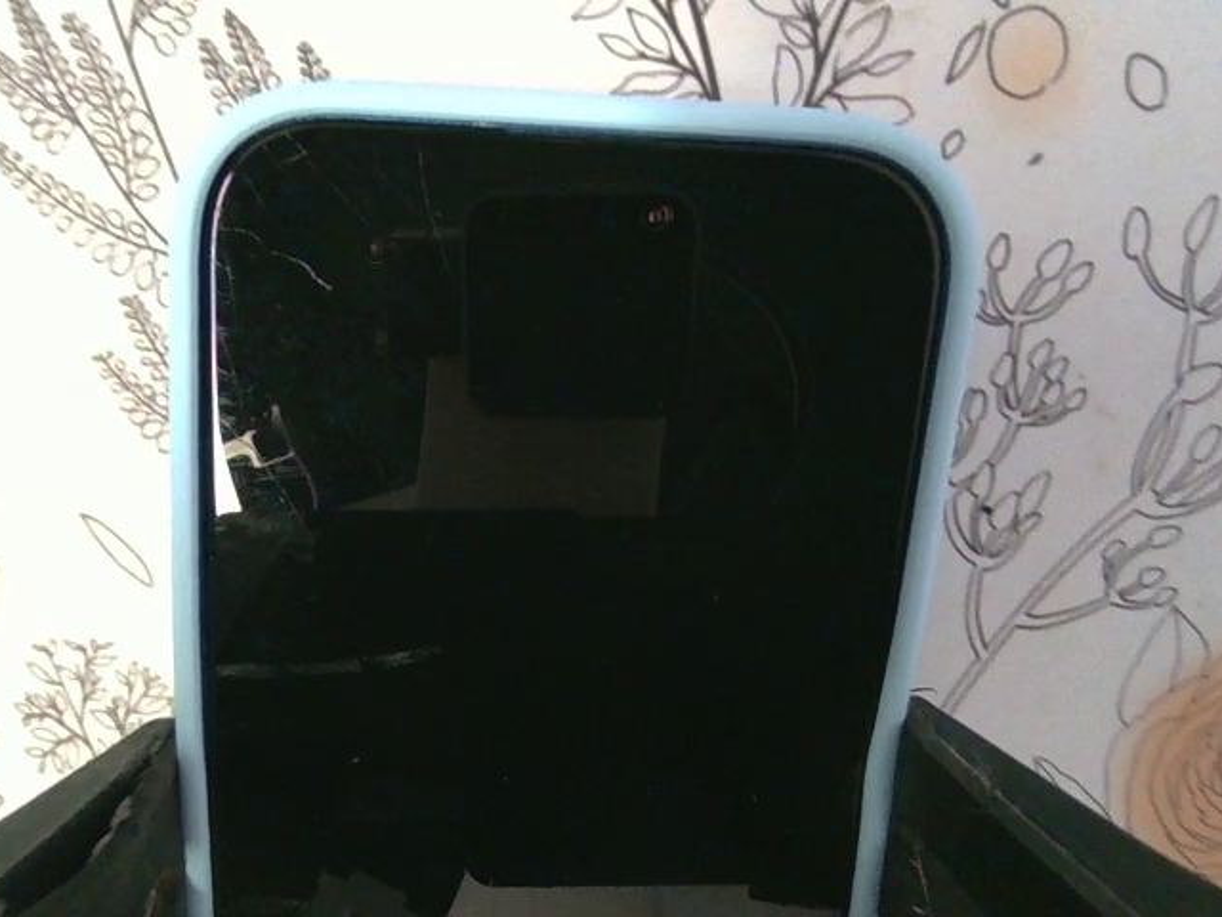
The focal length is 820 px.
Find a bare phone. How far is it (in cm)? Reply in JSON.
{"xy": [568, 342], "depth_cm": 8.1}
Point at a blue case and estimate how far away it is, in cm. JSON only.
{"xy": [382, 104], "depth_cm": 7.6}
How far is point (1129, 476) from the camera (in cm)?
9.6
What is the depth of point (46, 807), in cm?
7.5
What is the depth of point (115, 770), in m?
0.084
